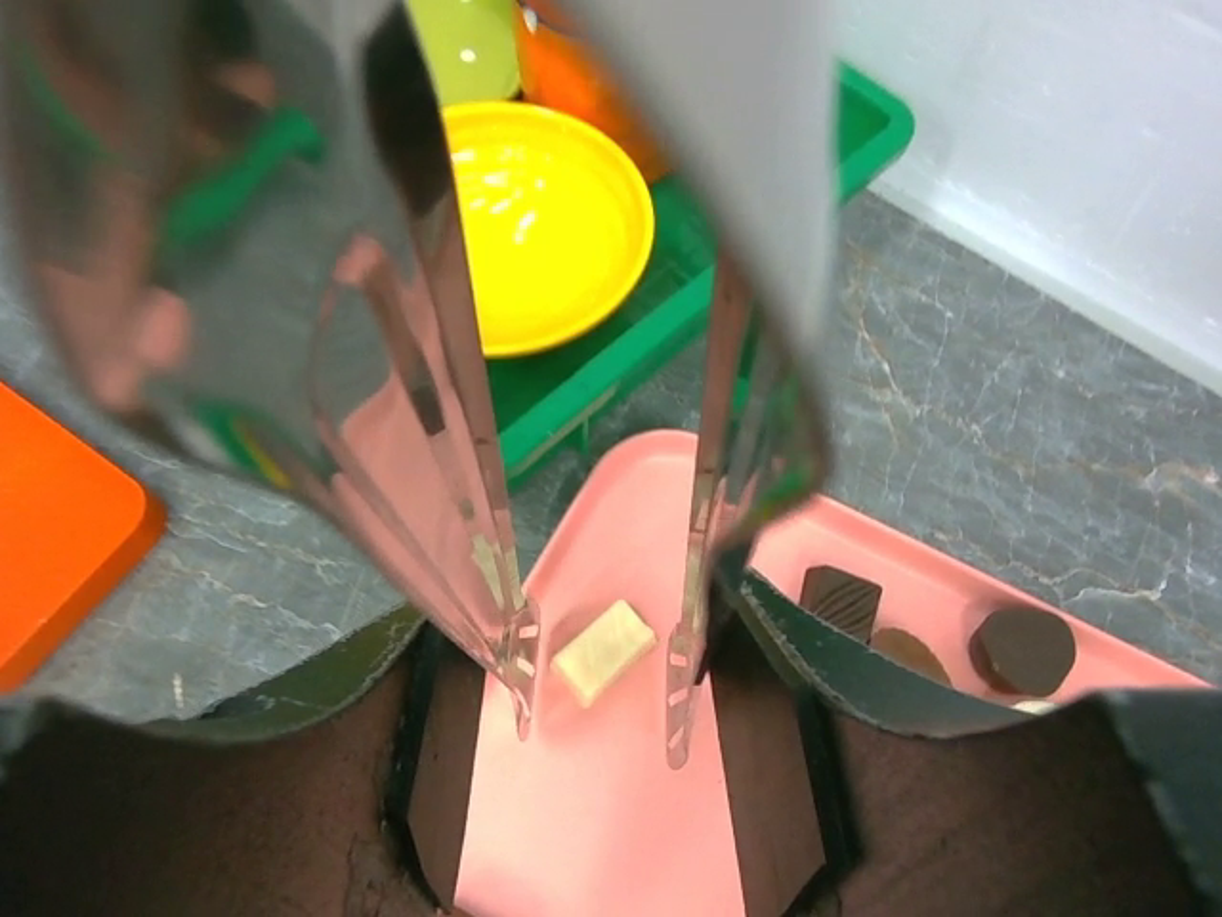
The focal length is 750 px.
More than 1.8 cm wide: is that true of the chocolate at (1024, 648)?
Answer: yes
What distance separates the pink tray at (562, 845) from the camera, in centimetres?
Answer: 24.8 cm
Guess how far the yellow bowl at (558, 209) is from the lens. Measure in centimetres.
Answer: 30.1 cm
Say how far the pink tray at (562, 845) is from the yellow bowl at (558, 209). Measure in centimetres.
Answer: 23.6 cm
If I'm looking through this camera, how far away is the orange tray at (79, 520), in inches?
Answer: 11.4 in
